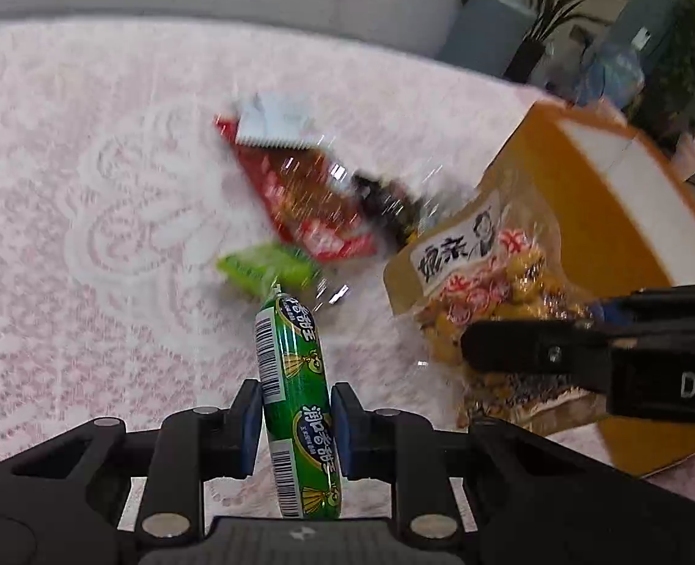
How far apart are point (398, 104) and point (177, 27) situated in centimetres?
26.6

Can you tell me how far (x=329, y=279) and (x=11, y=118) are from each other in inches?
11.62

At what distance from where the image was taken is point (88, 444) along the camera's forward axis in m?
0.078

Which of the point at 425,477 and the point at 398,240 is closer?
the point at 425,477

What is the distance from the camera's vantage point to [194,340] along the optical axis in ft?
0.795

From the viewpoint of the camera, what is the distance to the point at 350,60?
49.6cm

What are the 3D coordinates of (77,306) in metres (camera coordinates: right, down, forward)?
(-0.152, 0.013, 0.227)

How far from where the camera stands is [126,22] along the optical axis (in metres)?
0.411

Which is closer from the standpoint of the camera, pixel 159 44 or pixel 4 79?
pixel 4 79

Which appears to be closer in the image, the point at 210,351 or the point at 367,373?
the point at 210,351

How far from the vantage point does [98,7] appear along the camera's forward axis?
1.114 metres

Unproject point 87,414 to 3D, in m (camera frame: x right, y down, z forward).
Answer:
(-0.130, 0.068, 0.197)

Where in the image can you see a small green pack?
(269, 266)

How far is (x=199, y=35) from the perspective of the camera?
0.434 meters

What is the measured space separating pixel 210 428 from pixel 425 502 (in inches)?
2.29

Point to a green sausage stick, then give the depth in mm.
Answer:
(296, 402), 139 mm

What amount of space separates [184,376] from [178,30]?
0.400m

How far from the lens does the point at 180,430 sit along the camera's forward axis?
0.301ft

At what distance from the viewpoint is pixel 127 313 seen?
236 millimetres
